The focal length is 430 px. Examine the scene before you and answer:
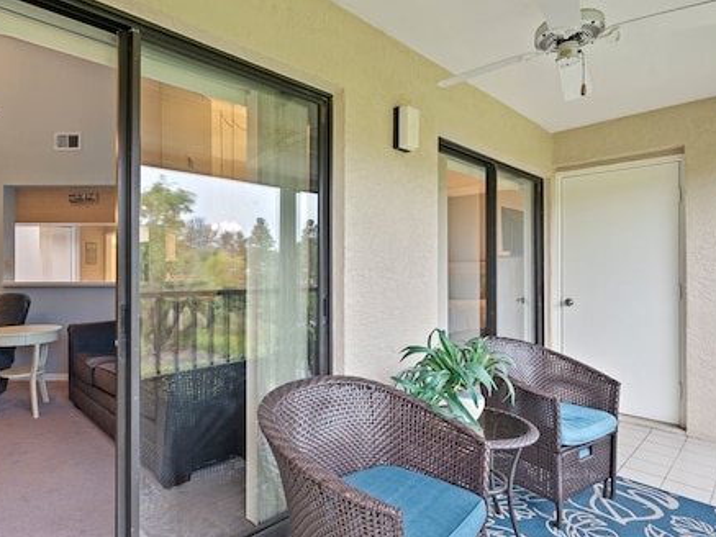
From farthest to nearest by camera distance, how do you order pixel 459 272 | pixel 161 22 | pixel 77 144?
pixel 77 144 > pixel 459 272 > pixel 161 22

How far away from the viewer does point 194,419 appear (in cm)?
186

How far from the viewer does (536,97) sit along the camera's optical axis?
3.49m

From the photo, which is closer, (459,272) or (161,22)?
(161,22)

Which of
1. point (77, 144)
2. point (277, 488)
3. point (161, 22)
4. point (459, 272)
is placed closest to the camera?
point (161, 22)

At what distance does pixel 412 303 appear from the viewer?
2646mm

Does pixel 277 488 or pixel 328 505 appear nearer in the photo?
pixel 328 505

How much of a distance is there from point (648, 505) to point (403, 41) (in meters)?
2.96

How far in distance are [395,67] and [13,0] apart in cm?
185

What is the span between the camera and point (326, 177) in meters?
2.27

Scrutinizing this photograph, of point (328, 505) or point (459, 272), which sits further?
point (459, 272)

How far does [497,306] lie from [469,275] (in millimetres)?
454

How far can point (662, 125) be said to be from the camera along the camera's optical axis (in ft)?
12.4

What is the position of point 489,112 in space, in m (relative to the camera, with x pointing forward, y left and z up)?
(3.42, -0.97, 1.18)

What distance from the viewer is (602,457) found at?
251cm

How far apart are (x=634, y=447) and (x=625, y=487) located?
2.62 ft

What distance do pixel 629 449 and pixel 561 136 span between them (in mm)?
2754

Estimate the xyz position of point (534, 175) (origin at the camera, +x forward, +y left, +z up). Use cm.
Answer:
(429, -164, 86)

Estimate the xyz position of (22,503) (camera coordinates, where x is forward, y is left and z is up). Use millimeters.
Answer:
(2236, 1911, -1336)

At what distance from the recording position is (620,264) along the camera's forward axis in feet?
13.4

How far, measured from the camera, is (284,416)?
153cm

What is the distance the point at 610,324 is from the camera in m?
4.12

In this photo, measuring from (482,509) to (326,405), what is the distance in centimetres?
66
